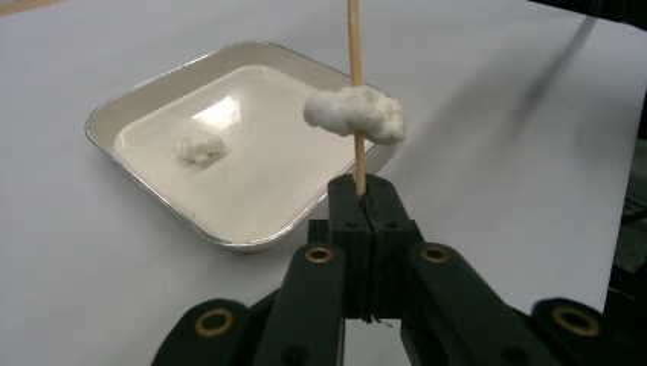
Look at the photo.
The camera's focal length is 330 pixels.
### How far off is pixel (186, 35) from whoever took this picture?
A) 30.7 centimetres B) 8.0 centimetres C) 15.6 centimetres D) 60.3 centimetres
A

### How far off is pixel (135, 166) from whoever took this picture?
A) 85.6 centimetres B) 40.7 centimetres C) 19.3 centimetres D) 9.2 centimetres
C

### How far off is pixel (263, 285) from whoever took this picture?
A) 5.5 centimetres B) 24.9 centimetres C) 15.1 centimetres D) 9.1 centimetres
C

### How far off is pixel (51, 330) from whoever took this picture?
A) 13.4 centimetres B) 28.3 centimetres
A

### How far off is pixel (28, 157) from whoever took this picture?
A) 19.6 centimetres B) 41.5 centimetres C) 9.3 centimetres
A

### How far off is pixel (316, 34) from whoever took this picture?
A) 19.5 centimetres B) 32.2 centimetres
B

